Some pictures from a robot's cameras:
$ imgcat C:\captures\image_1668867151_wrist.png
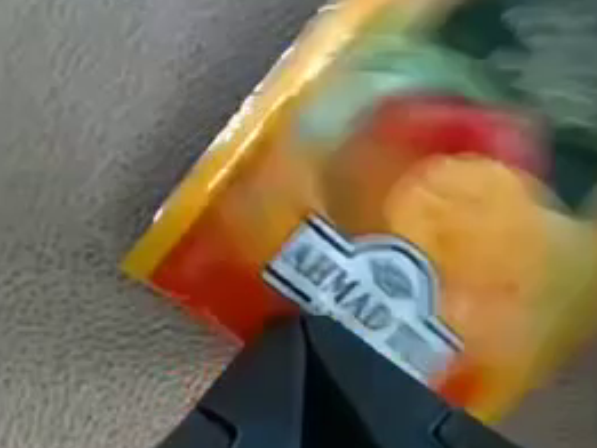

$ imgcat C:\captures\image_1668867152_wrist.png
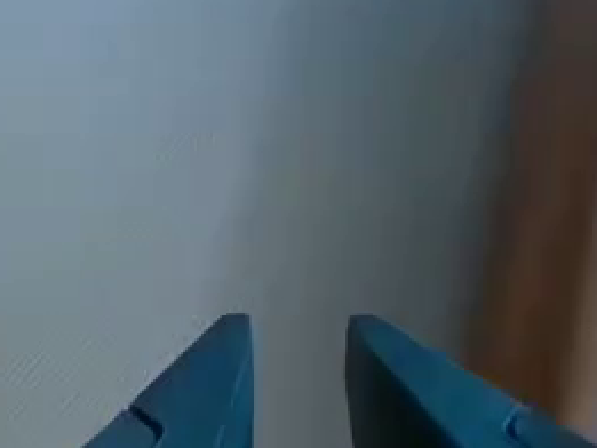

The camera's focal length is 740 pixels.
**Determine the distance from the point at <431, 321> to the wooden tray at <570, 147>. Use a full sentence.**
A string stretched from the point at <431, 321> to the wooden tray at <570, 147> would measure 55 millimeters.

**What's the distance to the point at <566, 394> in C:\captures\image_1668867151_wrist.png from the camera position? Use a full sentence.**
The point at <566, 394> in C:\captures\image_1668867151_wrist.png sits 129 millimeters from the camera.

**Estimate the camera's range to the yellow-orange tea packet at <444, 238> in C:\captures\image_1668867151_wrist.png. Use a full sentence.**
From where the picture was taken, the yellow-orange tea packet at <444, 238> in C:\captures\image_1668867151_wrist.png is about 105 millimeters away.

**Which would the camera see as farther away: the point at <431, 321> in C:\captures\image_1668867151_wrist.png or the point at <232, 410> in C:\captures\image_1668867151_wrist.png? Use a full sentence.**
Between the point at <431, 321> in C:\captures\image_1668867151_wrist.png and the point at <232, 410> in C:\captures\image_1668867151_wrist.png, the more distant from the lens is the point at <431, 321> in C:\captures\image_1668867151_wrist.png.

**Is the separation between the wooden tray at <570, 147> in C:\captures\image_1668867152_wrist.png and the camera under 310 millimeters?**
yes

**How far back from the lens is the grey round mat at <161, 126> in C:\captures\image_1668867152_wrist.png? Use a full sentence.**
Measured from the camera, the grey round mat at <161, 126> in C:\captures\image_1668867152_wrist.png is 172 millimeters away.

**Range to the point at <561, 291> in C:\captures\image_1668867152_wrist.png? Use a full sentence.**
Looking through the camera, the point at <561, 291> in C:\captures\image_1668867152_wrist.png is about 170 millimeters away.

